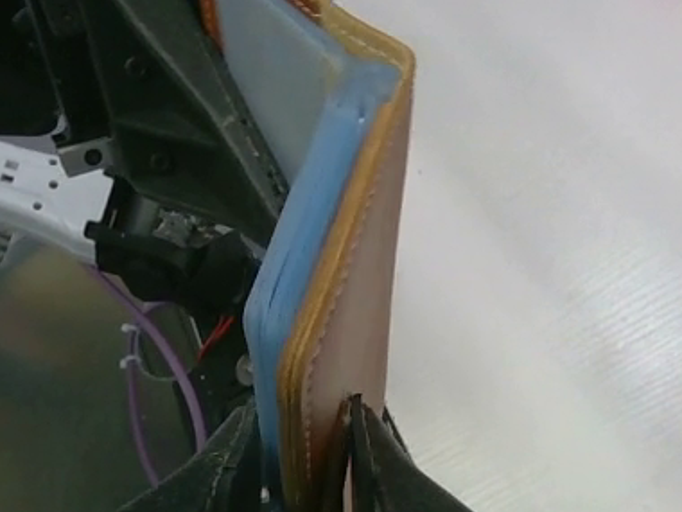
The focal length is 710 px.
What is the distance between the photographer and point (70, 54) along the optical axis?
22.4 centimetres

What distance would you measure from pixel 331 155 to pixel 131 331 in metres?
0.559

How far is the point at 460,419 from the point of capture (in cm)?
46.3

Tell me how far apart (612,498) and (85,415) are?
457mm

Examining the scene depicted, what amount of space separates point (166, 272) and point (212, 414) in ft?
0.420

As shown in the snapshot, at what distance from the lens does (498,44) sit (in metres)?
0.592

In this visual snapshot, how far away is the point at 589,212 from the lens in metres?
0.485

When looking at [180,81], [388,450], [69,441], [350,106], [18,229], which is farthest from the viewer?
[69,441]

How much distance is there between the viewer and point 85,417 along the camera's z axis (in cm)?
62.9

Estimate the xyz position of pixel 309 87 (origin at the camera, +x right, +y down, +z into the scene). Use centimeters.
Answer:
(-0.7, -3.7, 16.0)

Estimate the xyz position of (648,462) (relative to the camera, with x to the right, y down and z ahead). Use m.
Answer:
(0.178, 0.119, 0.396)

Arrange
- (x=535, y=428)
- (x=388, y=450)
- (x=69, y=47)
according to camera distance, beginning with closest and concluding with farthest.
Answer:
(x=388, y=450), (x=69, y=47), (x=535, y=428)

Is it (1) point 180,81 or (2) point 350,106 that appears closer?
(2) point 350,106

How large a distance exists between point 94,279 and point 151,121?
0.530 metres

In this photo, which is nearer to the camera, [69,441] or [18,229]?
[18,229]

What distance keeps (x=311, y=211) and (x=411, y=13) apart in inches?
22.69

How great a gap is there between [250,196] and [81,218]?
32.9 centimetres

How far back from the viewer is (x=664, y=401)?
0.407 meters

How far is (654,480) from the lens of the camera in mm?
390

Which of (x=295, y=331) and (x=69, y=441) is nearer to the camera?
(x=295, y=331)

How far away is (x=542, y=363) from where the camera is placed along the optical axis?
45.3 centimetres

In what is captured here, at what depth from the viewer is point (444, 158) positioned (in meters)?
0.566

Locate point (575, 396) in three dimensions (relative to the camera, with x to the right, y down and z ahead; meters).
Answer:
(0.146, 0.088, 0.434)
